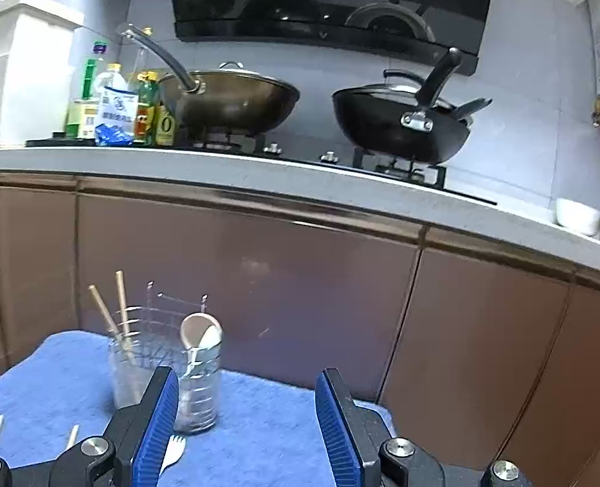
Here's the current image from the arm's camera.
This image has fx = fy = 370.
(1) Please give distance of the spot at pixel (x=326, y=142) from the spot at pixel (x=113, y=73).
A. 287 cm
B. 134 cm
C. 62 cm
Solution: C
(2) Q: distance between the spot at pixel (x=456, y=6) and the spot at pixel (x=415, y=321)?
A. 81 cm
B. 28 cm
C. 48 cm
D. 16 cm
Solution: A
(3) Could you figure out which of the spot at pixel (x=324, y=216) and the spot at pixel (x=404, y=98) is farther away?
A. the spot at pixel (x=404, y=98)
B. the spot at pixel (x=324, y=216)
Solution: A
